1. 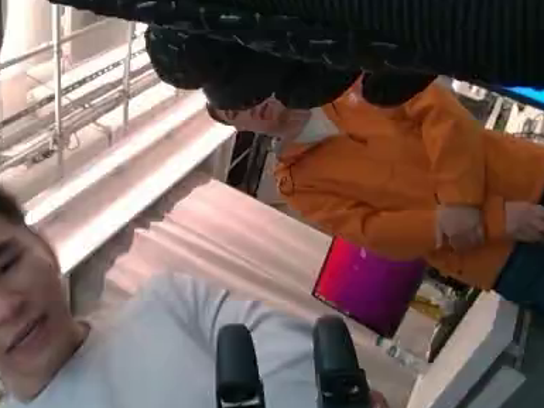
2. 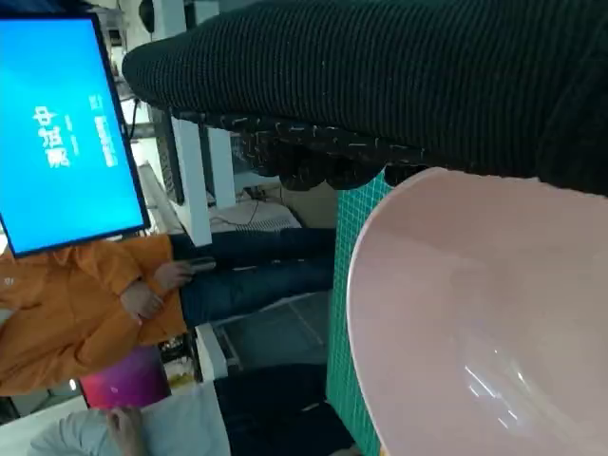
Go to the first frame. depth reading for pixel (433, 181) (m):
1.23
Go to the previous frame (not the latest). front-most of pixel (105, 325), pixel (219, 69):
pixel (219, 69)
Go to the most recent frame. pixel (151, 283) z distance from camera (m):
1.12
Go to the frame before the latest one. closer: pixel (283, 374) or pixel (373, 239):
pixel (283, 374)
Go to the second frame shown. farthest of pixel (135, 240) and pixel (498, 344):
pixel (135, 240)
